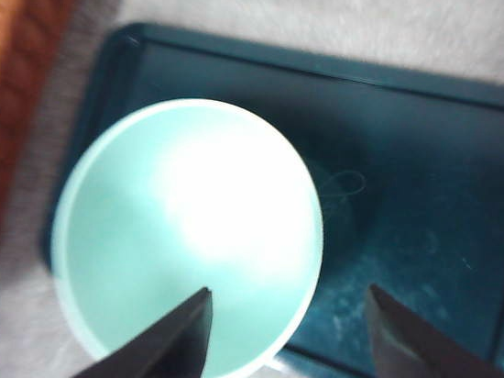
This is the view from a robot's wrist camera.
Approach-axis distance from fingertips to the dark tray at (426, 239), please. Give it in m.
about 0.076m
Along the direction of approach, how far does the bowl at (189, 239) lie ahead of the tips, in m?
about 0.098m
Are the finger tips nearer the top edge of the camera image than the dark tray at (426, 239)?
no
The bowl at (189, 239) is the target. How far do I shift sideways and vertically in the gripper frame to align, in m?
left 0.054m, down 0.029m
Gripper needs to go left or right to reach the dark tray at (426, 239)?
right
